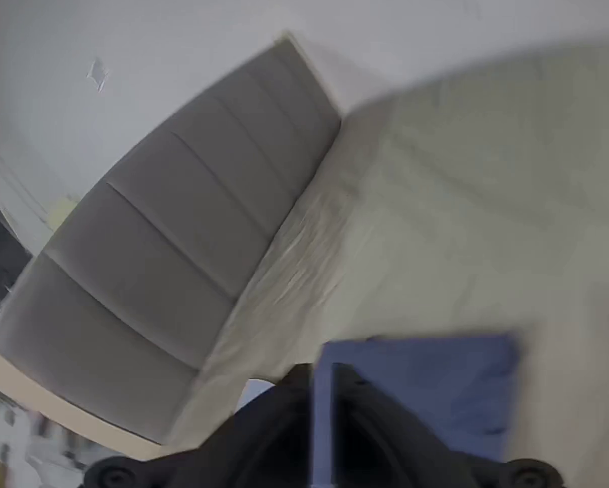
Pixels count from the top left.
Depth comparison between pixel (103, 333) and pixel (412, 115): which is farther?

pixel (412, 115)

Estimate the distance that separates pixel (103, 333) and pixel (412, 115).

85.1 centimeters

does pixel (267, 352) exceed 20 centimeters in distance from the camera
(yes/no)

yes

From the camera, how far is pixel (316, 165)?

82.7 centimeters

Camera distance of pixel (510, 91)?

50.6 centimeters

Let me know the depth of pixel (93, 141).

183.5 centimeters

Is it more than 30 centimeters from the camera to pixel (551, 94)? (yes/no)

yes

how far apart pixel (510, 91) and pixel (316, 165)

57.9 centimeters

